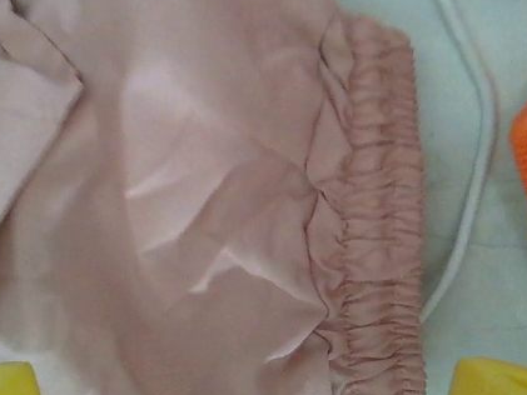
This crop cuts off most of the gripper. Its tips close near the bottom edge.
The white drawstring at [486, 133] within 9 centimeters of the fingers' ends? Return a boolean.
false
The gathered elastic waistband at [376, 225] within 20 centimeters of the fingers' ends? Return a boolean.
true
